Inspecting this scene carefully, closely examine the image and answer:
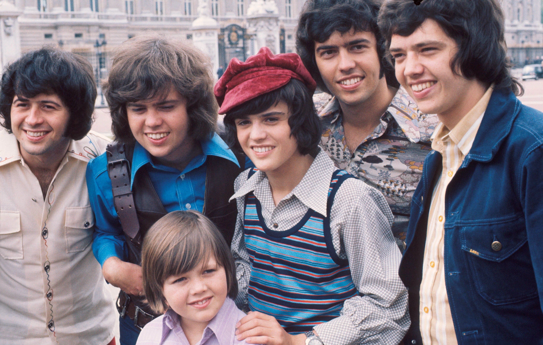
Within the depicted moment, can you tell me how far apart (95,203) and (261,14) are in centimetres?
2643

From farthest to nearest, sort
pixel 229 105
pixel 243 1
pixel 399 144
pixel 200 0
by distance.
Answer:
pixel 243 1 → pixel 200 0 → pixel 399 144 → pixel 229 105

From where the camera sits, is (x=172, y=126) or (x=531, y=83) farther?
(x=531, y=83)

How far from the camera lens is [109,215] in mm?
2641

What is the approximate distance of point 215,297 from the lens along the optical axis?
76.2 inches

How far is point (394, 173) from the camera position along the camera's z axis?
2549 millimetres

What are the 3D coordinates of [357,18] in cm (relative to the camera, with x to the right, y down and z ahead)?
(45, -80, 249)

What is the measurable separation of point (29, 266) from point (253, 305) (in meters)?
1.42

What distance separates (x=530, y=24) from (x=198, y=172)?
6436cm

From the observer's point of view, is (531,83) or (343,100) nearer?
(343,100)

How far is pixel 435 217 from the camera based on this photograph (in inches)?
77.0

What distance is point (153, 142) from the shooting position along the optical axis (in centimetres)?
241

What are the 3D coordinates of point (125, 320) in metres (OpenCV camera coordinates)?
(-0.80, 0.82, 2.64)

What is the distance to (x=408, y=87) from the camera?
1.90 meters

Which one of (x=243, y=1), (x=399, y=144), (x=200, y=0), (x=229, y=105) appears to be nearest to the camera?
(x=229, y=105)

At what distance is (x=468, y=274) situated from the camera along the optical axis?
1.70 metres

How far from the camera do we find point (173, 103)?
8.11ft

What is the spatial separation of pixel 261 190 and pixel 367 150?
710 mm

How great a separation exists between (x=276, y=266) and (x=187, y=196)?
2.17 feet

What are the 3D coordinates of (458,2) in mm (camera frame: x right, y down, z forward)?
(672, -610, 1718)

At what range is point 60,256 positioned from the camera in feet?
9.18

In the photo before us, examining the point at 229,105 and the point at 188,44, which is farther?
the point at 188,44

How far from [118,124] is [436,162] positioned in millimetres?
1650
